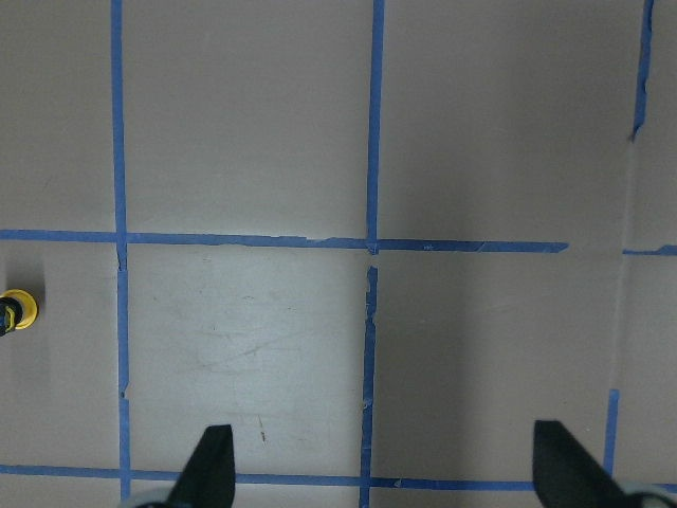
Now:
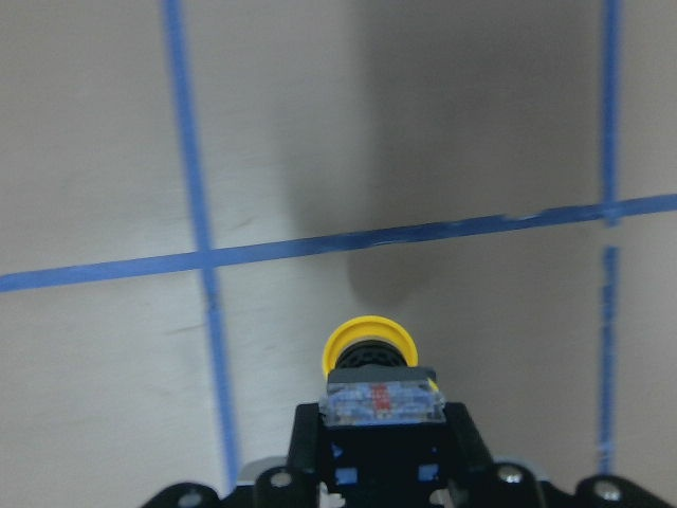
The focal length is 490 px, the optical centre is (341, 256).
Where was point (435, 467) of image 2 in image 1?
moved
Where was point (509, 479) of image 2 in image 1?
on the gripper
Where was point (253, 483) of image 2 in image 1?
on the gripper
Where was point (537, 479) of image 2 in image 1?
on the gripper
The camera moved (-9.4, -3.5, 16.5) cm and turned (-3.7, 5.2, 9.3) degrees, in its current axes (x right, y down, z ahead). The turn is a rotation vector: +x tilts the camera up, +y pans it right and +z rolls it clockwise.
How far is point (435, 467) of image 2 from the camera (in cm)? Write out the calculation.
Match in image 1: it moved, so can't triangulate
Depth by eye ≈ 13.9 cm
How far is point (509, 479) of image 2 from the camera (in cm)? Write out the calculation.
Match in image 1: it moves with the camera, so can't triangulate
Depth by eye ≈ 10.9 cm
